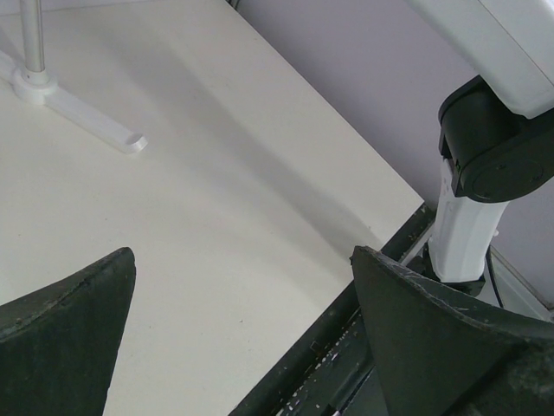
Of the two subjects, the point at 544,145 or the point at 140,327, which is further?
the point at 140,327

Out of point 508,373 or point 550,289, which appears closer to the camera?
point 508,373

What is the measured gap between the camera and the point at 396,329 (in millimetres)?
110

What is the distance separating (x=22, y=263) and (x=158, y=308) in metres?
0.17

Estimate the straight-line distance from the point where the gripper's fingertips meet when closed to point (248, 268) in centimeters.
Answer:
39.7

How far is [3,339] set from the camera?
65 millimetres

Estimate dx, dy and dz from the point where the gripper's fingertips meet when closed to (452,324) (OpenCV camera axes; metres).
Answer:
(0.050, 0.006, -0.068)

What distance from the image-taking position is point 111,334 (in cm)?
11.7

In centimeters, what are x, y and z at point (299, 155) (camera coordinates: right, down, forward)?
(4.2, -10.0, 72.1)

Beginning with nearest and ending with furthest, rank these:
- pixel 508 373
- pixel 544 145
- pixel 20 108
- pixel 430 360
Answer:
pixel 508 373, pixel 430 360, pixel 544 145, pixel 20 108

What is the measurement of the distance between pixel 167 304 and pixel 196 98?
392 millimetres

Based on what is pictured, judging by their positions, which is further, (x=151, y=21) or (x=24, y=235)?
(x=151, y=21)

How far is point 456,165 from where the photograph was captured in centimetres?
34.3

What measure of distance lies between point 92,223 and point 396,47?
67.0 centimetres

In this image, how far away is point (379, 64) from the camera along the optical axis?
31.90 inches

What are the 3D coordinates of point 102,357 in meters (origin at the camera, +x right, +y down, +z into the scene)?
(-0.054, 0.046, 0.110)

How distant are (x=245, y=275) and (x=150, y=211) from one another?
0.16 metres

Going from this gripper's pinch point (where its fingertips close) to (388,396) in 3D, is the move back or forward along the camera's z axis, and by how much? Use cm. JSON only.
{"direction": "back", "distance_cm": 3.1}

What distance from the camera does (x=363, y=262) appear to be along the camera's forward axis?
0.14m

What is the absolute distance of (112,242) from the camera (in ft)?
1.53

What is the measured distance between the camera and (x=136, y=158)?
549mm

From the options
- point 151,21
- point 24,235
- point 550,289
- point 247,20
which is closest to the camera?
point 24,235

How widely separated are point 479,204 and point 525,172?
0.07m

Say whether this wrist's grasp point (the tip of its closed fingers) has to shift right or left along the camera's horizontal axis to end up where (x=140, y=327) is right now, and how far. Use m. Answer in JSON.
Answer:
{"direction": "left", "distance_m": 0.149}

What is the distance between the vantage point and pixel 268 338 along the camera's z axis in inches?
19.51

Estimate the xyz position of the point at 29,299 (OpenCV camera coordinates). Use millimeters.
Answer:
(-62, 23, 88)

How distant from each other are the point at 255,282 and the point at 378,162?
1.433 feet
